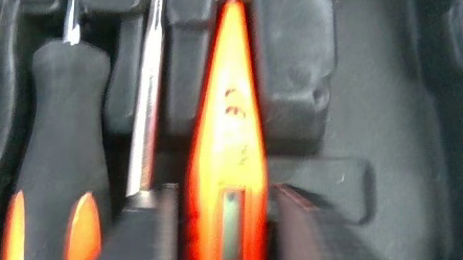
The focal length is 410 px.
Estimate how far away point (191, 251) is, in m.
0.103
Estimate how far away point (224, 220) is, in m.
0.100
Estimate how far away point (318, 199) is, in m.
0.138
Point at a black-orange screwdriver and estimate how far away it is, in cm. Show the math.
Pixel: (60, 206)
Edge pixels: (24, 156), (106, 169)
Apparent size = √((106 − 24)² + (169 − 156)²) = 83 px
Actual size ≈ 2.1 cm
Distance from the camera = focal length × actual size / apparent size = 410 × 2.1 / 83 = 10.4 cm
